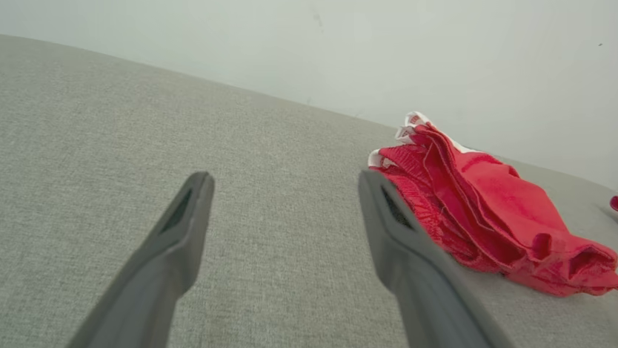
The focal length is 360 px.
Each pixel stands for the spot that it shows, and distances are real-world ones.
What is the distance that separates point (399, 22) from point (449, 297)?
62.8 centimetres

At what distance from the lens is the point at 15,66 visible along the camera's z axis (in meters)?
0.307

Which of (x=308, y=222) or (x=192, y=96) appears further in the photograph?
(x=192, y=96)

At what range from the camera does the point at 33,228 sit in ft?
0.616

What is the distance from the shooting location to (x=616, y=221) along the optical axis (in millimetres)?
495

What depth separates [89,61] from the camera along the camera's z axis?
35.6cm

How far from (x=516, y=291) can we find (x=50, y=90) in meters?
0.411

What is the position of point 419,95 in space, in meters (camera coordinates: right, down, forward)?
(0.215, -0.154, 0.714)

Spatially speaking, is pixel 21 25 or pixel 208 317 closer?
pixel 208 317

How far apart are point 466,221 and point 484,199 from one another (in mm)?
21

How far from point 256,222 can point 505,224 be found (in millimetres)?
171

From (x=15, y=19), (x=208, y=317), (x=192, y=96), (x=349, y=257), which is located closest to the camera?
(x=208, y=317)

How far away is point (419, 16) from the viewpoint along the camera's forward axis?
0.615 m

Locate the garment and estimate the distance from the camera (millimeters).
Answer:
(493, 219), 267 millimeters

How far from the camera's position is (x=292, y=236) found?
250 mm

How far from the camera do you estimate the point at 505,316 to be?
0.269m

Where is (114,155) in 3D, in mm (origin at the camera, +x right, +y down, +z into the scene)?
(-140, -13, 250)

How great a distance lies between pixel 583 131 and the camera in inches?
33.36
